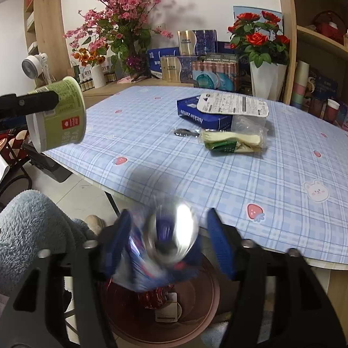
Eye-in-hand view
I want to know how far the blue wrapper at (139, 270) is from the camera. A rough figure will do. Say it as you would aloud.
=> four inches
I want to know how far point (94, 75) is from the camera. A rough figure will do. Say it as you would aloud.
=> forty inches
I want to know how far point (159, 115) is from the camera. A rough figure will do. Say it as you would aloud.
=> eighteen inches
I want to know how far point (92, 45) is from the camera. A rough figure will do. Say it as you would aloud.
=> twenty-four inches
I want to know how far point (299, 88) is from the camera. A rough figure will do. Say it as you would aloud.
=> eighteen inches
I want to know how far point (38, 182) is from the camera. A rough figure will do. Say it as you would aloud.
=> forty inches
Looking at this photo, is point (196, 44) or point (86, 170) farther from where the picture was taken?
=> point (196, 44)
